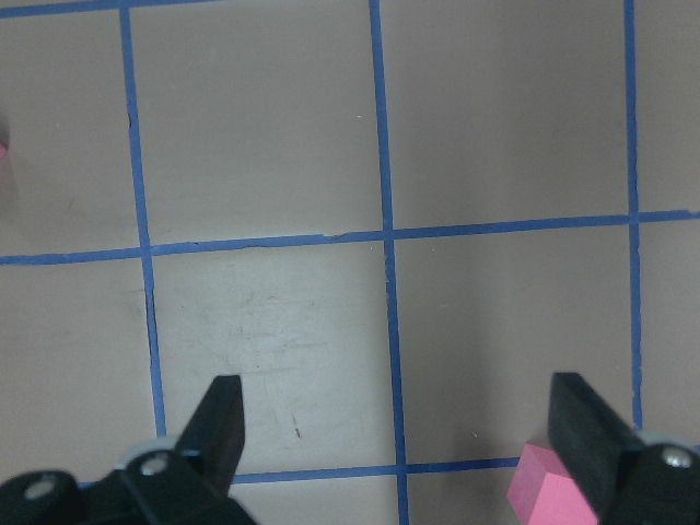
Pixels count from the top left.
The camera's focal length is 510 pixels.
The range from the camera to the point at 475,149 is 49.4 cm.
From the lens, the point at 82,306 is about 50.6 cm away.
Along the camera's viewing axis, the point at 279,47 is 48.8 cm out.
In camera coordinates, the point at 455,270 has a depth of 50.2 cm.
The straight-line distance between the point at 279,47 and the point at 475,149 is 21.1 cm.
The depth of the point at 500,68 is 48.9 cm.
